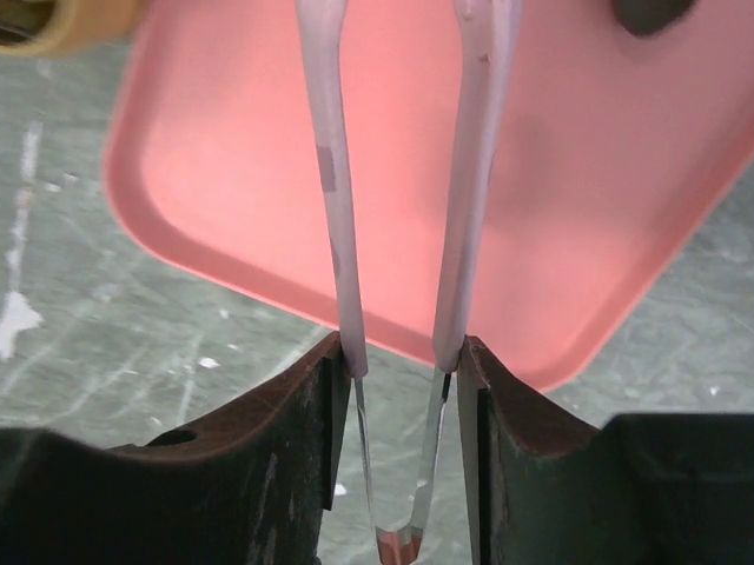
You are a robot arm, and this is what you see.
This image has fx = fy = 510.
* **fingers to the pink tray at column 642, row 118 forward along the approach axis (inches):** 3.9
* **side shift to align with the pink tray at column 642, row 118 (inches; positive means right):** +3.6
